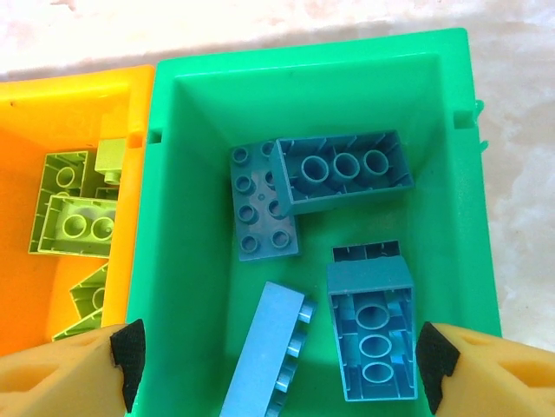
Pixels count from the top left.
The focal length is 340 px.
Estimate depth: the point at (453, 243).
[a] 4.0 cm [b] 17.1 cm [c] 6.5 cm [d] 10.5 cm
d
Any idea how far the point at (145, 250) is from the point at (538, 239)?
[a] 8.4 cm [b] 18.3 cm
b
Nearer to camera: the point at (286, 146), or the point at (41, 379)?
[a] the point at (41, 379) [b] the point at (286, 146)
a
